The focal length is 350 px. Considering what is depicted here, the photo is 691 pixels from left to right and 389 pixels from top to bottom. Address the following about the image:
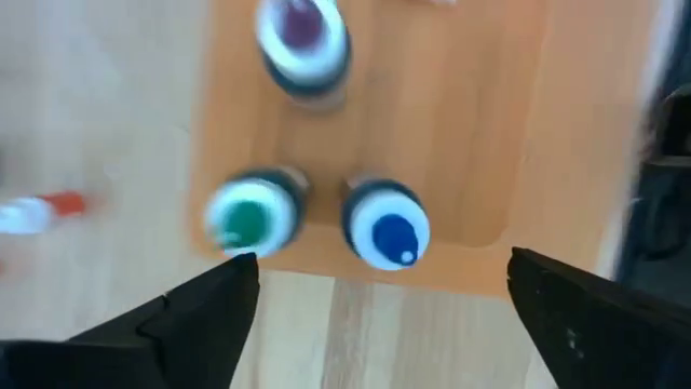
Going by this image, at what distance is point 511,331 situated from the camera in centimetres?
23.1

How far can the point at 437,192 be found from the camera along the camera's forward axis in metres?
0.21

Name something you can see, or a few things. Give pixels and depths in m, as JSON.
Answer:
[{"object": "red-tipped dropper", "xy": [39, 211], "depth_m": 0.180}, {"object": "mat", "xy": [454, 119], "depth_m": 0.209}, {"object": "purple-topped bottle", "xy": [305, 39], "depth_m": 0.117}]

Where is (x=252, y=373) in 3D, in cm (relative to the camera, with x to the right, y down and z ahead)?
(-6.6, 11.9, 23.6)

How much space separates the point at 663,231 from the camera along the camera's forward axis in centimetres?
22.4

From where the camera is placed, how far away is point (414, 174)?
0.698ft

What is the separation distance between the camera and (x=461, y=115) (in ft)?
0.68

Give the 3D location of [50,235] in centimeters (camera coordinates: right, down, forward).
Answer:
(-19.0, 2.4, 22.0)

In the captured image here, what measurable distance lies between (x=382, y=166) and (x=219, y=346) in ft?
0.49

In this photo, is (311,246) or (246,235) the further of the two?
(311,246)

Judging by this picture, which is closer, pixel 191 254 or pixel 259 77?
pixel 259 77

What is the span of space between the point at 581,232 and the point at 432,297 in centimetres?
10.4

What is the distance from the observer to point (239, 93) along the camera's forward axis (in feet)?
0.67

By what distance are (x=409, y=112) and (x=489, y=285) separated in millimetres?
122

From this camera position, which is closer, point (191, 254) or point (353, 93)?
point (353, 93)

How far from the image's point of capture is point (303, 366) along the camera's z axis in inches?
9.13

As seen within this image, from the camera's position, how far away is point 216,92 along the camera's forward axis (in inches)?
8.00

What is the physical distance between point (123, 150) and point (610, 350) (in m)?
0.24
